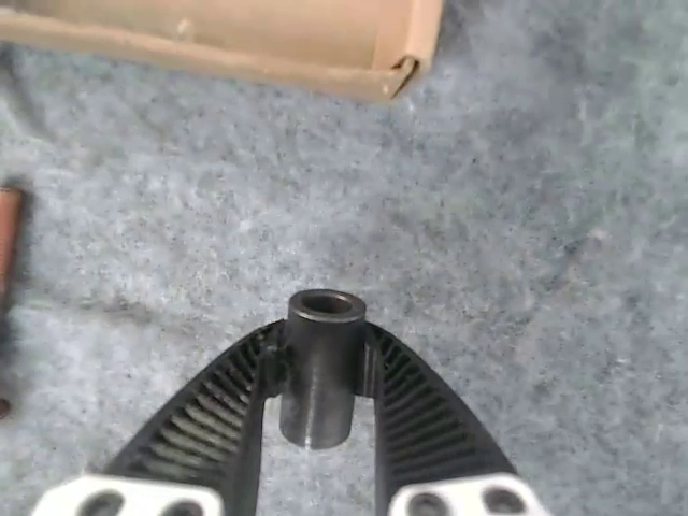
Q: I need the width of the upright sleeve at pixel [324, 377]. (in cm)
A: 2.0 centimeters.
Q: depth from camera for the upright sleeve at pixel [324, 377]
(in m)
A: 0.114 meters.
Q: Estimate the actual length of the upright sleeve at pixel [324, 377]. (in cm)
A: 3.8 centimeters.
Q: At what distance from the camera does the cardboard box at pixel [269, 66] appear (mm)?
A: 106 millimeters.
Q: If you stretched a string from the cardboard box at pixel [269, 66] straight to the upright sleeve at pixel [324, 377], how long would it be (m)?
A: 0.071 meters.
